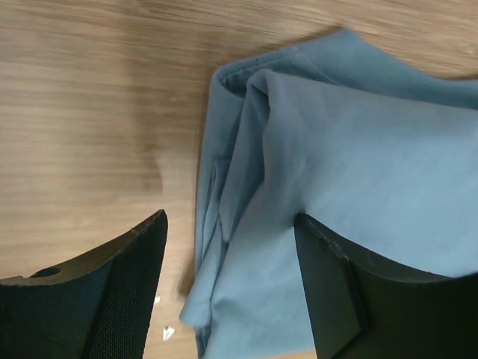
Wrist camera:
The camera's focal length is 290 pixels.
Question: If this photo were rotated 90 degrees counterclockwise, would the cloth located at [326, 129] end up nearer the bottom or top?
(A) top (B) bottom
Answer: A

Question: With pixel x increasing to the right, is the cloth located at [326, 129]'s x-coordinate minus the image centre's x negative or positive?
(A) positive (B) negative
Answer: A

